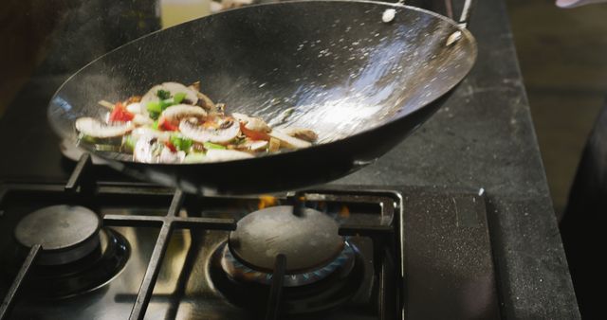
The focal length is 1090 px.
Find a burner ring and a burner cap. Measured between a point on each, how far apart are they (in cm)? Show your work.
Burner ring: pixel (290, 278), depth ~ 76.8 cm
Burner cap: pixel (286, 240), depth ~ 78.7 cm
Offset in the image plane ~ 2.6 cm
Depth offset = 78.7 - 76.8 = 1.9 cm
Distance = sqrt(offset in the image plane**2 + depth offset**2) = sqrt(2.6**2 + 1.9**2) = 3.2 cm
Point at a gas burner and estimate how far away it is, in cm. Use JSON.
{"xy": [303, 254], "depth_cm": 77.6}
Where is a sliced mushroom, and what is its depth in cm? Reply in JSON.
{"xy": [211, 133], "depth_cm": 77.4}
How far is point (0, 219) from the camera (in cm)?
86.0
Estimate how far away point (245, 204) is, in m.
0.866
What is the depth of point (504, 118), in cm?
97.6
